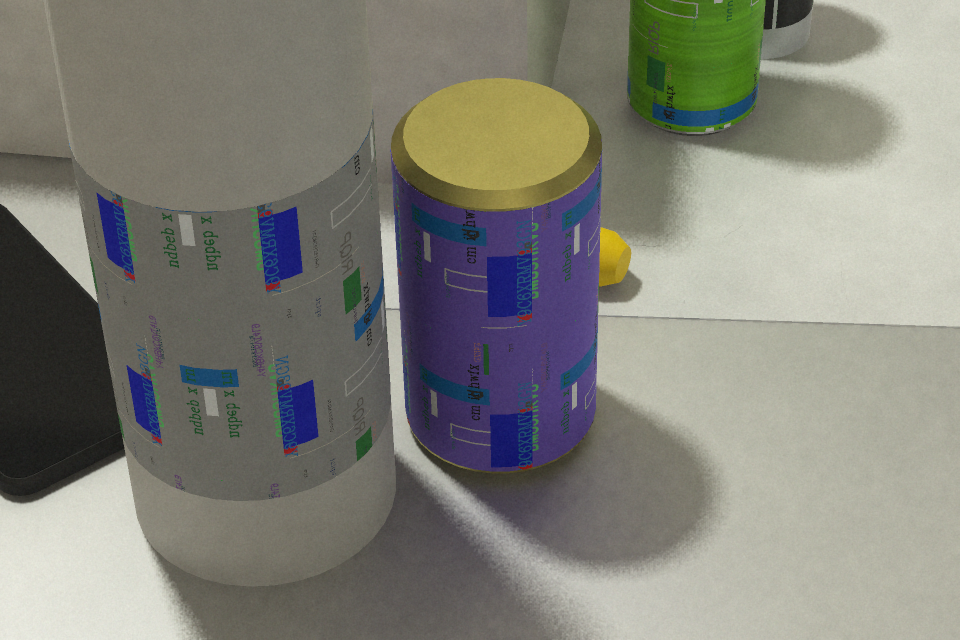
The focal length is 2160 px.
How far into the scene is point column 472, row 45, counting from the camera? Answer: 79.9 cm
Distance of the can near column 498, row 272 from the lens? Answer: 66.6 cm
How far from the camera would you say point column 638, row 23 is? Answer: 84.6 cm
